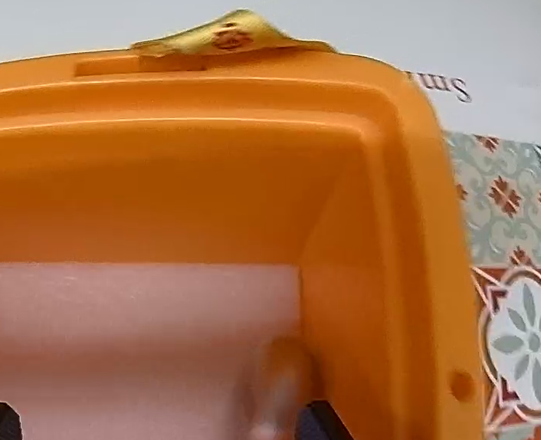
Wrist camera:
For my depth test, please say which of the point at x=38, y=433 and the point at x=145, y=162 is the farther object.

The point at x=38, y=433.

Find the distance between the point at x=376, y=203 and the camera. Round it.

14 cm.

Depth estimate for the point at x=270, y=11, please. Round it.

37 cm.

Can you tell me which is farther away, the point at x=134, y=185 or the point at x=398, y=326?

The point at x=134, y=185.

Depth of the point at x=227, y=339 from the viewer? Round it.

23 cm.

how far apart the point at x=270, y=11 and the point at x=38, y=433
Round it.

35 cm.

